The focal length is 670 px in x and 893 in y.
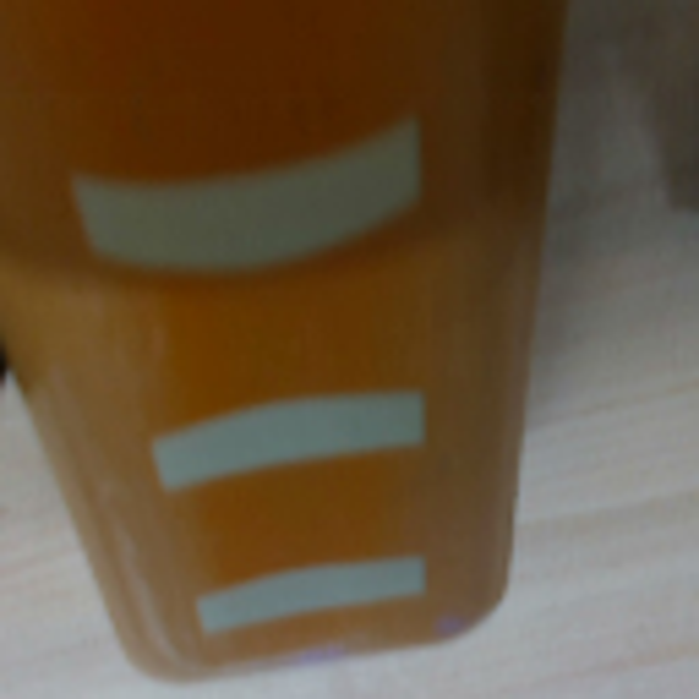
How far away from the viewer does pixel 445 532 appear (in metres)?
0.059

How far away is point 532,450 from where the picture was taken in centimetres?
9.1

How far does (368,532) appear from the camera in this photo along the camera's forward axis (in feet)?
0.187

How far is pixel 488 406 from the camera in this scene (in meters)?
0.055

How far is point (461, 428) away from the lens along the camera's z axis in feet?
0.177

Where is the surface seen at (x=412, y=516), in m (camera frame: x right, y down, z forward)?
(0.005, 0.011, 0.057)

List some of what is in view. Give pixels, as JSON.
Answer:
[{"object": "bread", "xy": [303, 330]}]

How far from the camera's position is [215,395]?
0.157ft

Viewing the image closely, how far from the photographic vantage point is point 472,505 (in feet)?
0.194

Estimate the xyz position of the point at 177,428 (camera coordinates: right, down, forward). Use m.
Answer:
(-0.013, 0.004, 0.050)

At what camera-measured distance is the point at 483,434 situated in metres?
0.056
